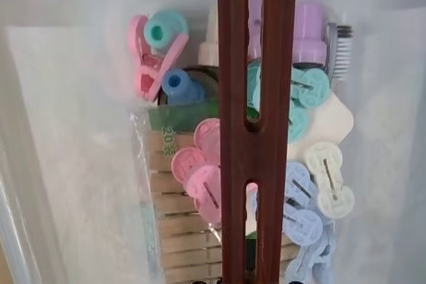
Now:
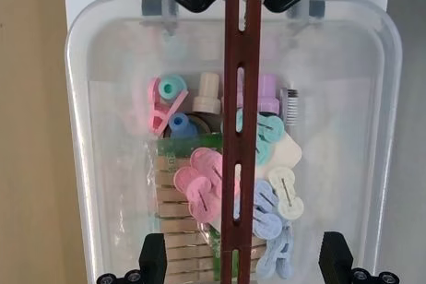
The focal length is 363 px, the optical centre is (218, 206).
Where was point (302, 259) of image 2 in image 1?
[348, 263]
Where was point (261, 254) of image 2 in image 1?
[293, 255]
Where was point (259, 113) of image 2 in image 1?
[294, 66]
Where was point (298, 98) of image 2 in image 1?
[352, 38]
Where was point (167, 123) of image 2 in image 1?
[160, 83]
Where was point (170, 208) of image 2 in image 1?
[170, 202]
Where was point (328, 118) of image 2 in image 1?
[396, 68]
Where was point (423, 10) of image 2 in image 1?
out of view
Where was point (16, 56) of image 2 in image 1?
out of view
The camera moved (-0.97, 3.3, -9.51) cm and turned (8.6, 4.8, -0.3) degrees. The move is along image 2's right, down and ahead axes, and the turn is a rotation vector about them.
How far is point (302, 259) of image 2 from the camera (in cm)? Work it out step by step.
Same point in image 1: (348, 263)
Lens distortion: small
Corrected for the turn = (348, 263) rotated by (-8.6, -4.8, 0.3) degrees = (318, 319)
Disparity in y = 319 − 259 = 60 px
Pixels from centre = 319 − 206 = 113 px
Depth = (focal length × move down − pixels from centre × move ahead) / disparity = (363 × 3.3 − 113 × (-9.51)) / 60 = (1197.9 − (-1074.63)) / 60 = 2272.53 / 60 = 37.9 cm
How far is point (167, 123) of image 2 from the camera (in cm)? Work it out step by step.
Same point in image 1: (160, 83)
Lens distortion: small
Corrected for the turn = (160, 83) rotated by (-8.6, -4.8, 0.3) degrees = (132, 139)
Disparity in x = 132 − 167 = -35 px
Pixels from centre = 132 − 218 = -86 px
Depth = (focal length × move right − pixels from centre × move ahead) / disparity = (363 × (-0.97) − (-86) × (-9.51)) / (-35) = (-352.11 − 817.86) / (-35) = -1169.97 / (-35) = 33.4 cm
